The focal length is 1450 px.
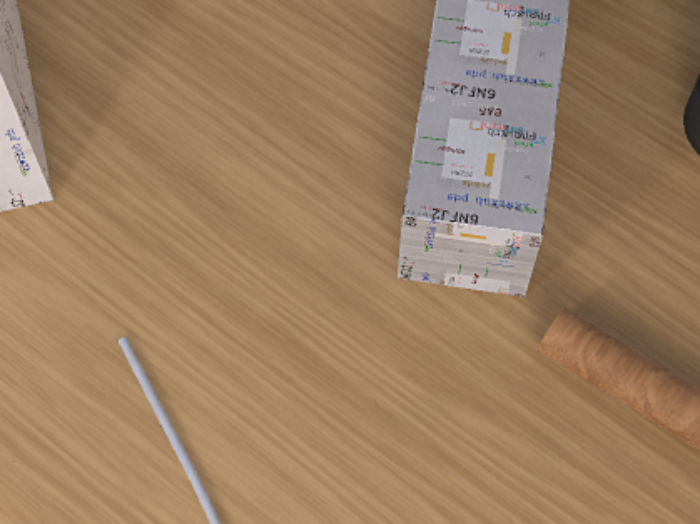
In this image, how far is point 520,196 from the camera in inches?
26.53

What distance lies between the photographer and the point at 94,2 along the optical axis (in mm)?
804

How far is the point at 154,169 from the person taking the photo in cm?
76.2

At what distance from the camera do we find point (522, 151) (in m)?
0.683

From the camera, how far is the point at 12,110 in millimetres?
667

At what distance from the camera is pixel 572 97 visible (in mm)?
779
